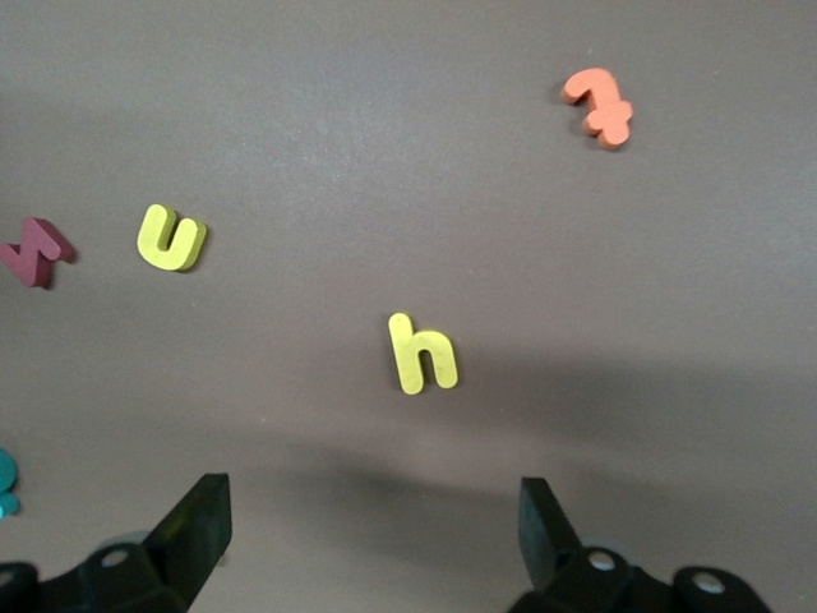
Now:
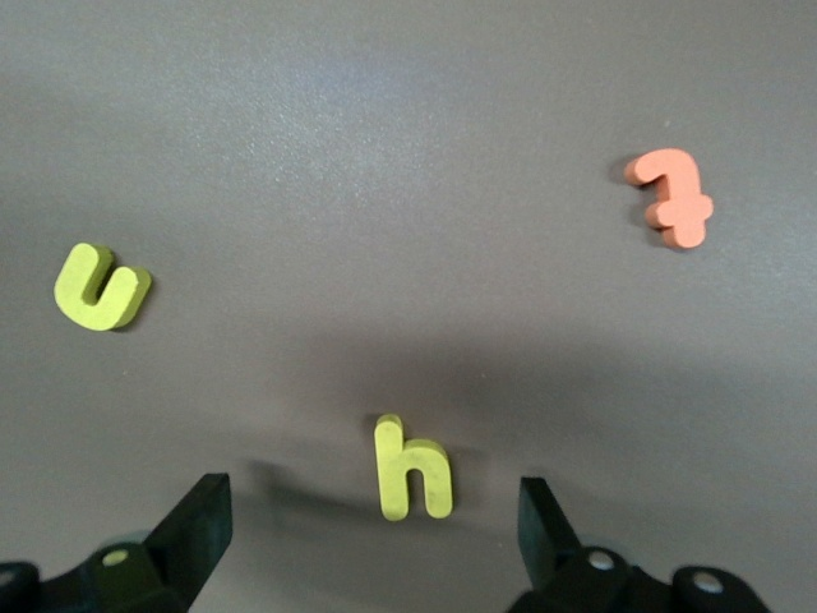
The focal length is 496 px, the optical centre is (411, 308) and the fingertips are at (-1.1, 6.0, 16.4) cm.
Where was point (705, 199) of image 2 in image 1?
[624, 104]
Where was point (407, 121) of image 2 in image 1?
[387, 79]
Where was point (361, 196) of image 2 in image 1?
[359, 142]
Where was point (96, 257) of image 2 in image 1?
[165, 214]
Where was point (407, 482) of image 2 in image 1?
[419, 361]
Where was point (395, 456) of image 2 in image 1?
[407, 341]
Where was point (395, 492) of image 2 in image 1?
[410, 371]
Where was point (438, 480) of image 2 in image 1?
[443, 357]
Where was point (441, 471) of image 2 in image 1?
[444, 349]
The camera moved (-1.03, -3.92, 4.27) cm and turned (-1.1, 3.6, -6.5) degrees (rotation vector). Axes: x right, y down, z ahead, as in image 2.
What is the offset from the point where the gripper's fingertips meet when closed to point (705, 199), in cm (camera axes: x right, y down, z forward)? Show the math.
Match in image 1: (624, 104)
Lens distortion: small
Without the rotation = (624, 104) rotated by (1.1, -3.6, 6.5) degrees = (611, 122)
Disparity in x = 611 − 705 = -94 px
Pixels from centre = 611 − 411 = 200 px
Depth = (focal length × move right − pixels from centre × move ahead) ÷ disparity = (496 × (-1.03) − 200 × 4.27) ÷ (-94) = (-510.88 − 854) ÷ (-94) = -1364.88 ÷ (-94) = 14.5 cm
Right of the camera = (x − centre x) × depth ÷ focal length = (705 − 411) × 14.5 ÷ 496 = 8.6 cm
Down from the camera = (y − centre y) × depth ÷ focal length = (199 − 308) × 14.5 ÷ 496 = -3.2 cm
From the fingertips = (right, down, depth) − fingertips = (8.6, -3.2, 14.5) − (-1.1, 6.0, 16.4) = (9.7, -9.2, -1.9) cm
Would the fingertips close on that exact spot? no
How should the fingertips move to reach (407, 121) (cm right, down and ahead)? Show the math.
Match in image 1: (387, 79)
Lens distortion: small
Without the rotation = (387, 79) rotated by (1.1, -3.6, 6.5) degrees = (382, 64)
Disparity in y = 64 − 121 = -57 px
Pixels from centre = 64 − 308 = -244 px
Depth = (focal length × move down − pixels from centre × move ahead) ÷ disparity = (496 × (-3.92) − (-244) × 4.27) ÷ (-57) = (-1944.32 − (-1041.88)) ÷ (-57) = -902.44 ÷ (-57) = 15.8 cm
Right of the camera = (x − centre x) × depth ÷ focal length = (407 − 411) × 15.8 ÷ 496 = -0.1 cm
Down from the camera = (y − centre y) × depth ÷ focal length = (121 − 308) × 15.8 ÷ 496 = -6.0 cm
From the fingertips = (right, down, depth) − fingertips = (-0.1, -6.0, 15.8) − (-1.1, 6.0, 16.4) = (1.0, -12.0, -0.6) cm
Would the fingertips close on that exact spot? no
